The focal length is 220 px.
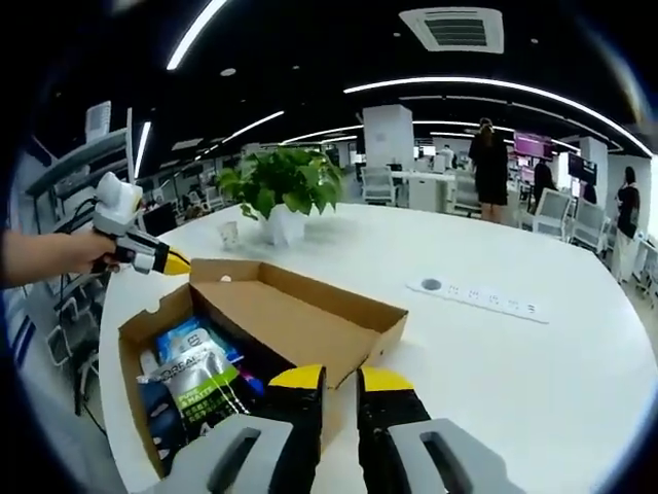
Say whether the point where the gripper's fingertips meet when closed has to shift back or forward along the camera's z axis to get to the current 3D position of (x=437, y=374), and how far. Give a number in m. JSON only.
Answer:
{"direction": "forward", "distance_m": 0.093}

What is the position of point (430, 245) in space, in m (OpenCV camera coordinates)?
(0.252, -0.052, 0.562)

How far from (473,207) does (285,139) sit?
5142mm

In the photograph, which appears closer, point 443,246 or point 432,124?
point 443,246

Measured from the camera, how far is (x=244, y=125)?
14.748 feet

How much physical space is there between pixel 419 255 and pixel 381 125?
546.8 cm

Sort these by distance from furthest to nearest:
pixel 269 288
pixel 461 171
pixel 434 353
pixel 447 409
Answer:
pixel 461 171, pixel 269 288, pixel 434 353, pixel 447 409

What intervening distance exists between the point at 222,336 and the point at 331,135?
20.229 feet

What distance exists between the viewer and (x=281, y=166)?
0.517m

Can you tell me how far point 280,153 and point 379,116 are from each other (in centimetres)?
543.7

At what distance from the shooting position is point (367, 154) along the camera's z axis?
16.546 feet

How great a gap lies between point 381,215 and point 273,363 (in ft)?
2.605

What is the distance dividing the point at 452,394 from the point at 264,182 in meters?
0.581

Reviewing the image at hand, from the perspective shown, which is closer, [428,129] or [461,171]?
[461,171]

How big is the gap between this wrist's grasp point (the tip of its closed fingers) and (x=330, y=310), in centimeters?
19.6

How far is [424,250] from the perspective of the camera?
1.756 feet

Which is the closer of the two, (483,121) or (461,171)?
(483,121)

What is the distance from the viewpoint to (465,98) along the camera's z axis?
3.206m

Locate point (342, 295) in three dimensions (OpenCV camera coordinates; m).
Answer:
(0.006, 0.045, 0.311)

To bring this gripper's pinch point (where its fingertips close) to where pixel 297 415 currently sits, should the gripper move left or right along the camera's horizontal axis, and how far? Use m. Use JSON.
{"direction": "left", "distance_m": 0.025}

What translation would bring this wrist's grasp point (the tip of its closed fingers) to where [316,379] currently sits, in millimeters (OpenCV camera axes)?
(-21, -5, -42)

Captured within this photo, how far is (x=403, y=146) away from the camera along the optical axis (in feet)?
15.340

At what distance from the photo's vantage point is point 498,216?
2099 millimetres

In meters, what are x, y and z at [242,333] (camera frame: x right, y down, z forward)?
(-0.100, 0.072, 0.203)

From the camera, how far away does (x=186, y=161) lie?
4.510 meters

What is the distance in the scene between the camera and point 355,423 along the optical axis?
0.180m

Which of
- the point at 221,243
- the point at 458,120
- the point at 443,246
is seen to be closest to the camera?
the point at 443,246
